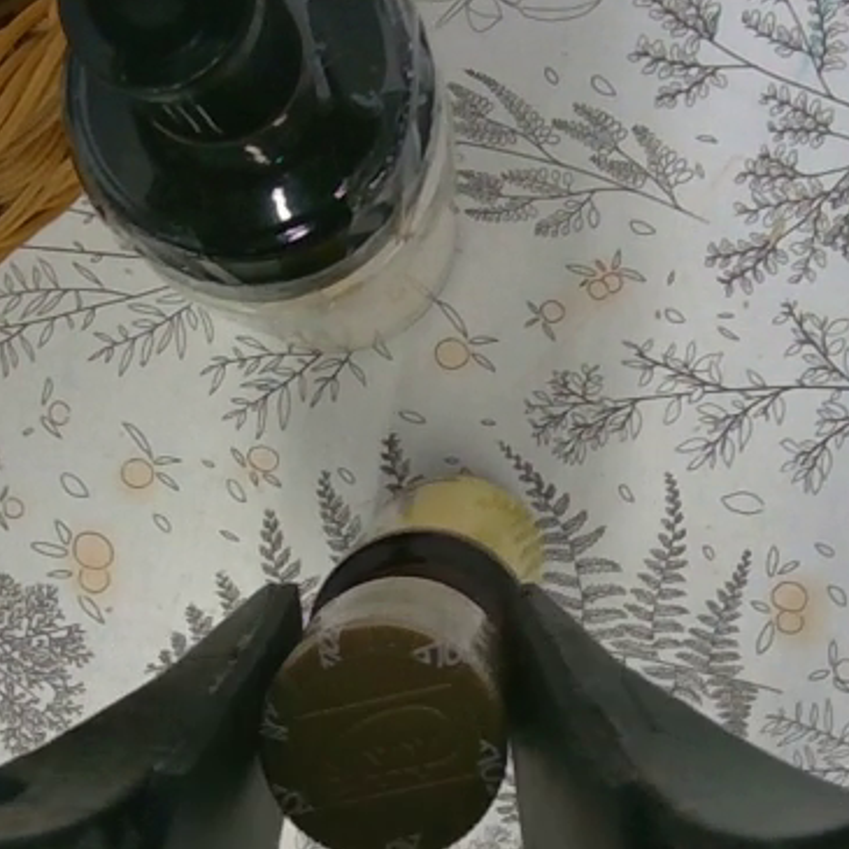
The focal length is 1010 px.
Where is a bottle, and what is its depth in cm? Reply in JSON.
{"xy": [384, 736], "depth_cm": 10.8}
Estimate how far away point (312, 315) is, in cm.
19.4
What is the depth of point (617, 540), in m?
0.26
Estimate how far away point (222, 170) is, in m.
0.14
